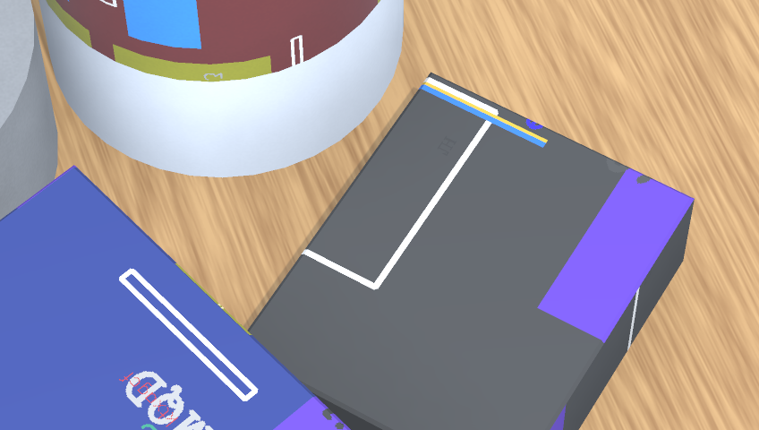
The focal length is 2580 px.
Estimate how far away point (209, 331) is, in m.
0.53
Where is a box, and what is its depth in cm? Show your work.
Location: (475, 274)
Endpoints: (339, 200), (614, 370)
Span in pixels = √((614 − 339)² + (370 − 200)²) = 323 px
True span ≈ 7.3 cm
Depth = focal length × true span ÷ span in pixels = 2580 × 7.3 ÷ 323 = 58.3 cm
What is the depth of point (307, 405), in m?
0.52
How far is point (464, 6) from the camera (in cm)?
64.2
